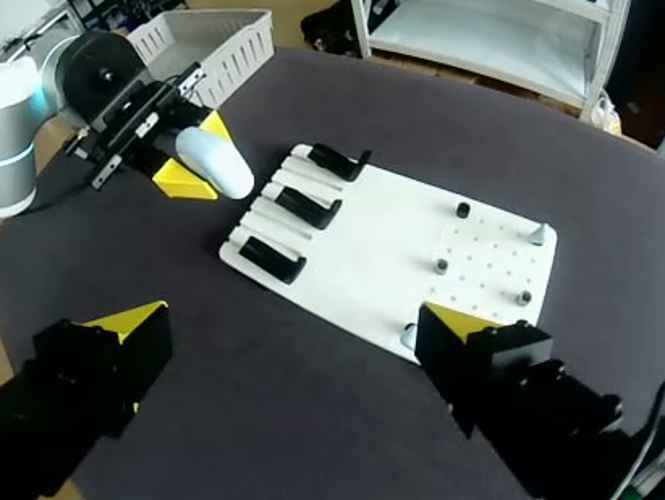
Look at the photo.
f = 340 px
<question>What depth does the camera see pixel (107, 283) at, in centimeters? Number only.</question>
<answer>34.4</answer>
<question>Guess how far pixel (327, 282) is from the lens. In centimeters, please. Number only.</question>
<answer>30.3</answer>
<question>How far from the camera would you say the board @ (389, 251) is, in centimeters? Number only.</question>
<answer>30.5</answer>
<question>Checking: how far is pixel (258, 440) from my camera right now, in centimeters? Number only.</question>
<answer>25.4</answer>
